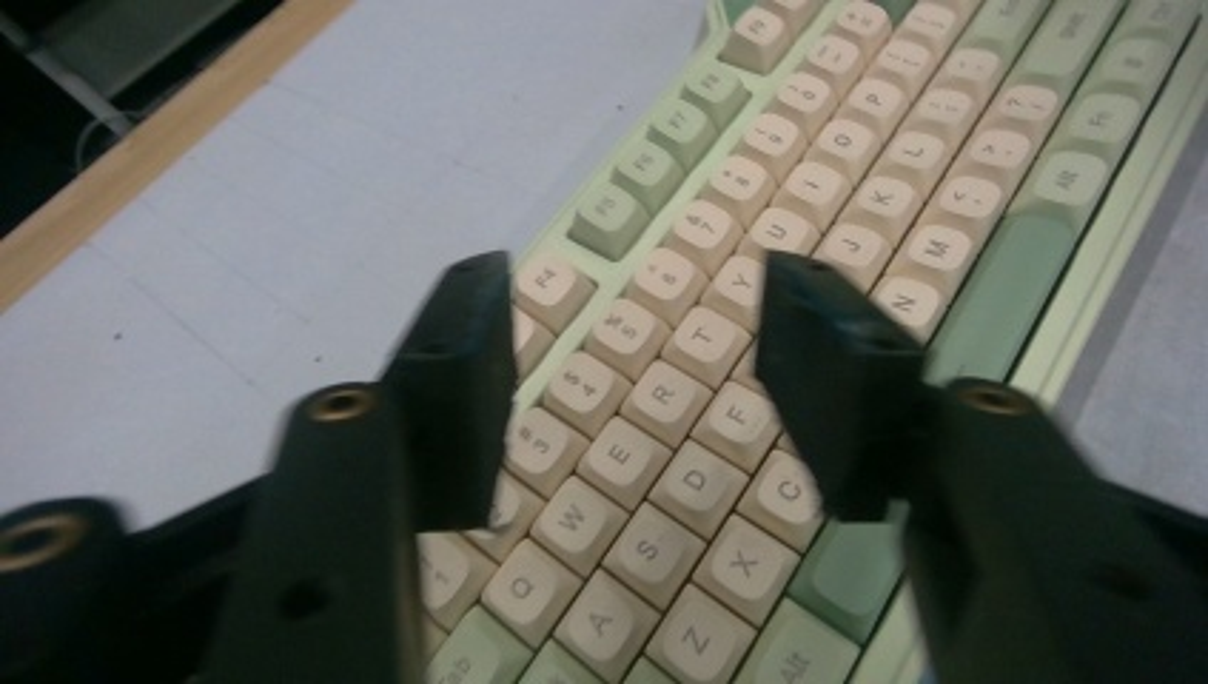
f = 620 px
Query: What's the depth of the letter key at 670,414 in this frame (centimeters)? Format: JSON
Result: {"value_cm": 15.4}
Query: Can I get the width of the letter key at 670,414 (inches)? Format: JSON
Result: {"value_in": 0.6}
